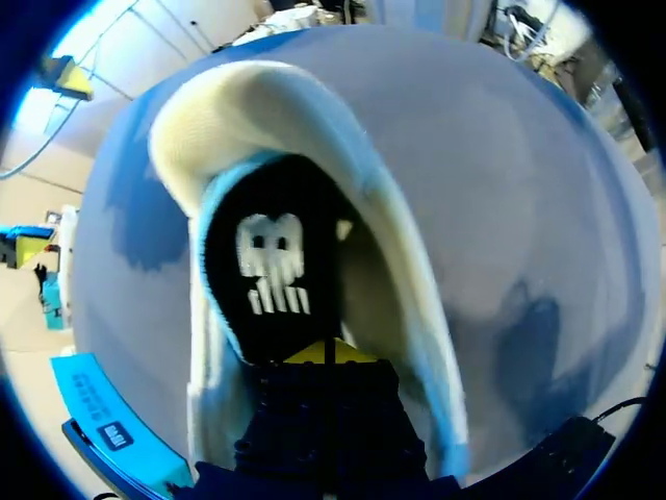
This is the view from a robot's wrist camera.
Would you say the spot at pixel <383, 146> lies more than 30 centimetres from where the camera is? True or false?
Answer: False
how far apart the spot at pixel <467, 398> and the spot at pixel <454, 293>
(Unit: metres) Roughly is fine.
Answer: 0.08 metres
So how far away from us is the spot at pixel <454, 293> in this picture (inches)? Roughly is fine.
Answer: 5 inches
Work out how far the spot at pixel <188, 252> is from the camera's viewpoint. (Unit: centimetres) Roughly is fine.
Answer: 17 centimetres
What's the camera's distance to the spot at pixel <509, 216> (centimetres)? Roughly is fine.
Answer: 12 centimetres
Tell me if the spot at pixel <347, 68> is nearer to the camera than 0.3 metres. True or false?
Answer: True
